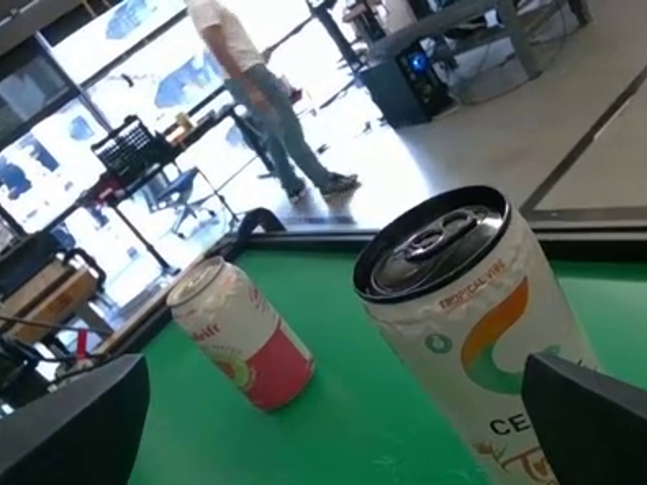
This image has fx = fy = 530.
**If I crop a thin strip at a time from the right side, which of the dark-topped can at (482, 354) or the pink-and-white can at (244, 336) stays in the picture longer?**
the pink-and-white can

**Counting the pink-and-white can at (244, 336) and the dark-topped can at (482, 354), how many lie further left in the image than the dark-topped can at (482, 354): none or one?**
one

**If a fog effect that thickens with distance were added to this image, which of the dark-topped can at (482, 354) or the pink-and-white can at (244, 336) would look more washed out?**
the pink-and-white can

